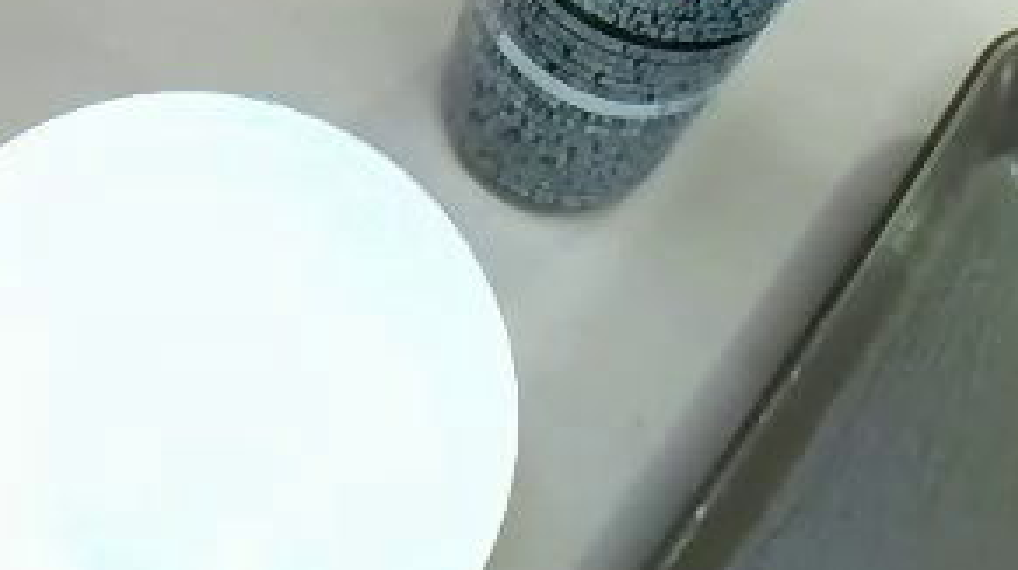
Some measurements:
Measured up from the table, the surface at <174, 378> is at 4.3 centimetres.
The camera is 25.5 centimetres above the table.
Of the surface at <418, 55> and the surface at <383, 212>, the surface at <418, 55> is lower.
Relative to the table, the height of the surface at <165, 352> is 4.3 centimetres.
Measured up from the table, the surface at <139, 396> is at 4.3 centimetres.
